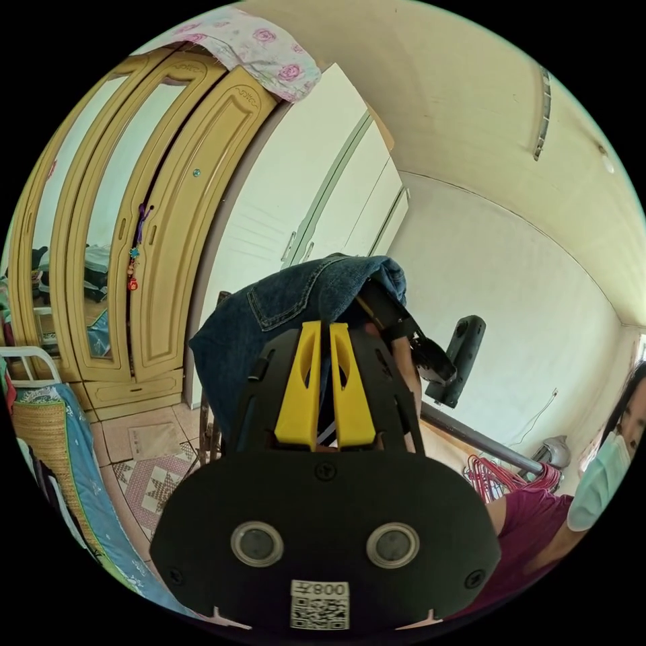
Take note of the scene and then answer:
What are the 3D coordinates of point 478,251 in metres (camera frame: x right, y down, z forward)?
(2.129, -1.072, 1.972)

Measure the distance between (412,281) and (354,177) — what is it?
5.667ft

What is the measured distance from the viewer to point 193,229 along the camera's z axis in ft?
2.519

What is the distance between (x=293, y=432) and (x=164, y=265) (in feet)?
3.616

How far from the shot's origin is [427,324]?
247.7cm

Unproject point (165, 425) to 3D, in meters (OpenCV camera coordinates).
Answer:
(-1.226, 0.745, 1.047)

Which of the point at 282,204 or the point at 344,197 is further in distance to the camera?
the point at 344,197

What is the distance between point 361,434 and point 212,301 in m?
1.187

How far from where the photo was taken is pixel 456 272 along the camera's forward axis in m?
2.180

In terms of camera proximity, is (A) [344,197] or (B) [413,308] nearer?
(A) [344,197]

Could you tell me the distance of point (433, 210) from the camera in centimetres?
218.6

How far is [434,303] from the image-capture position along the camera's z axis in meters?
2.391

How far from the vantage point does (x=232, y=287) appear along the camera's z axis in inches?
42.22

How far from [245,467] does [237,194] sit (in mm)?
1094

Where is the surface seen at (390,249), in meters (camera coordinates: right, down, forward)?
(0.976, -1.174, 2.563)

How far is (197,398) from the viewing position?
1303 mm

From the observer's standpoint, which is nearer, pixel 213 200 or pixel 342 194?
pixel 213 200

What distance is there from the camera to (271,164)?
758 millimetres

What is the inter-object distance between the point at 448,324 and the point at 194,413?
311.9cm

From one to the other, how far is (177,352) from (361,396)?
1.440 m

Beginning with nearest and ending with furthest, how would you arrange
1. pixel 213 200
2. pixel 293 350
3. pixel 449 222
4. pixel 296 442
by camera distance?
pixel 296 442, pixel 293 350, pixel 213 200, pixel 449 222

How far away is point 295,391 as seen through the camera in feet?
0.258

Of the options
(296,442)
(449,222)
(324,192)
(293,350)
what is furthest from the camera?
(449,222)
